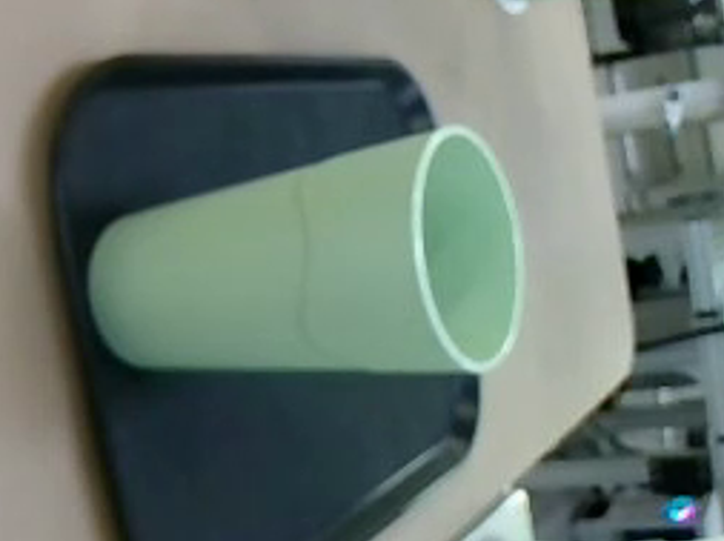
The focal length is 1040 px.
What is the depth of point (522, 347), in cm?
79.7
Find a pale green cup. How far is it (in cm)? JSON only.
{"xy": [376, 259], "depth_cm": 33.2}
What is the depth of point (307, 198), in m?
0.357
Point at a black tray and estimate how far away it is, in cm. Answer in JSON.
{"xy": [253, 479], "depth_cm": 49.3}
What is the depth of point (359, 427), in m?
0.583
